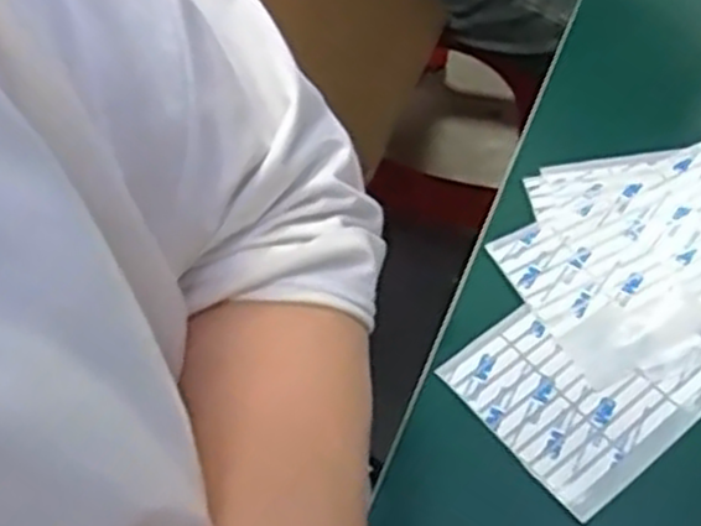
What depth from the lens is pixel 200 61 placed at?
1.104 feet

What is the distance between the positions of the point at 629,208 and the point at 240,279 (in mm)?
207

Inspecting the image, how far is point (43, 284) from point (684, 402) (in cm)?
26.9

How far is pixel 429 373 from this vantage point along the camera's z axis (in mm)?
419

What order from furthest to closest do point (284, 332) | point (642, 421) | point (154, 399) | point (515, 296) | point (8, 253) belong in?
point (515, 296) → point (642, 421) → point (284, 332) → point (154, 399) → point (8, 253)

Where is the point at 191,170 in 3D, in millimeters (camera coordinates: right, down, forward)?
(-51, -31, 330)

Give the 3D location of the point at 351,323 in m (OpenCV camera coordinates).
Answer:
(0.001, 0.023, 0.362)

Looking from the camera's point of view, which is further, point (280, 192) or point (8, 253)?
point (280, 192)

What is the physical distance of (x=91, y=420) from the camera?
26.5 cm

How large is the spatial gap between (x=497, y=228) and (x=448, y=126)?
107.5cm

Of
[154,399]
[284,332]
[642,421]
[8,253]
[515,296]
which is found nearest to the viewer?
[8,253]

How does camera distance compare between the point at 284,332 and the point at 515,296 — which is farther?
the point at 515,296

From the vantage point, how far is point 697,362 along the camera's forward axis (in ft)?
1.335

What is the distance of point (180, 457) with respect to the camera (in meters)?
0.297

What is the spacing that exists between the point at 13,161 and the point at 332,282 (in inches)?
5.35

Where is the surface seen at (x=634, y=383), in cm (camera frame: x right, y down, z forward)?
(12.4, 5.3, 40.2)

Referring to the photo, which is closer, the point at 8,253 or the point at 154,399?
the point at 8,253

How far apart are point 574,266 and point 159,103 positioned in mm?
215

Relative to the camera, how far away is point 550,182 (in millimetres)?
477

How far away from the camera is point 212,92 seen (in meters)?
0.338

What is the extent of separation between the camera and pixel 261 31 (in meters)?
0.381

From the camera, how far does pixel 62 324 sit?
0.875ft
